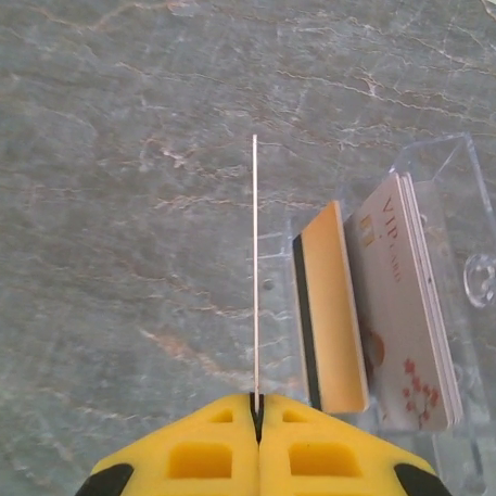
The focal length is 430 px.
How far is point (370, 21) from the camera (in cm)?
30.0
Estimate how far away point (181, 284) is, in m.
0.258
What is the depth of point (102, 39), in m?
0.342
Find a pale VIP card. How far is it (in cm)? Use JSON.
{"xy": [398, 331], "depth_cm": 14.9}
